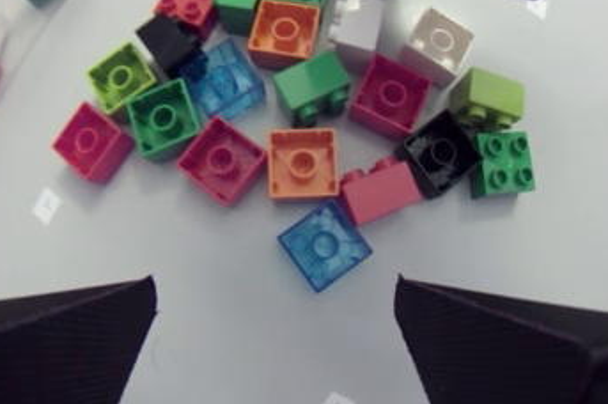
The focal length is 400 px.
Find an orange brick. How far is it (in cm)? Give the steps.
Location: (304, 149)
Edges: (268, 164), (335, 164)
Size in pixels = 335 − 268 = 67 px
Actual size ≈ 3.2 cm
Depth = focal length × actual size / size in pixels = 400 × 3.2 / 67 = 19.1 cm
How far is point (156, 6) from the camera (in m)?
0.204
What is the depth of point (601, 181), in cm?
19.2
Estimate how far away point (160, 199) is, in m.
0.207
